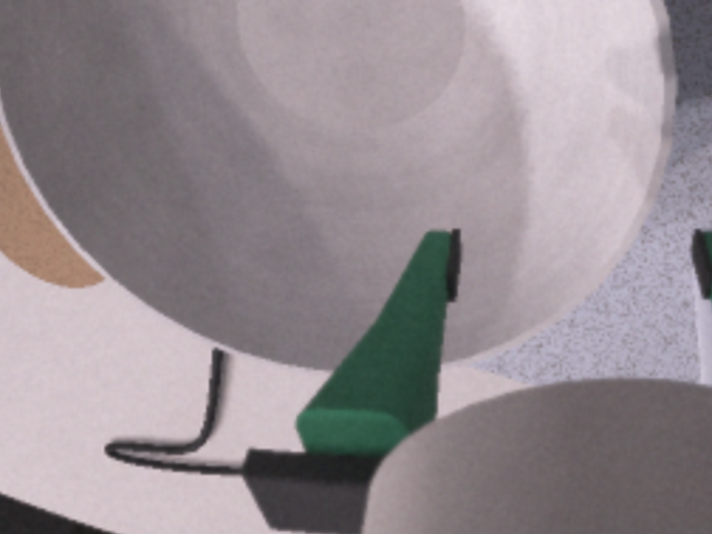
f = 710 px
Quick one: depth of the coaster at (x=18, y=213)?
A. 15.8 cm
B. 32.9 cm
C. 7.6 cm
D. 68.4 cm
B
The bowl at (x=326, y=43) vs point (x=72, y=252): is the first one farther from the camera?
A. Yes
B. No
B
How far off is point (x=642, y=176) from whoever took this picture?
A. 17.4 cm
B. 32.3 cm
A
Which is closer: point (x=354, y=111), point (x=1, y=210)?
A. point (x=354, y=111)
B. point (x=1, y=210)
A
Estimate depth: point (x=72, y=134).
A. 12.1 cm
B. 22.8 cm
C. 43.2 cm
B
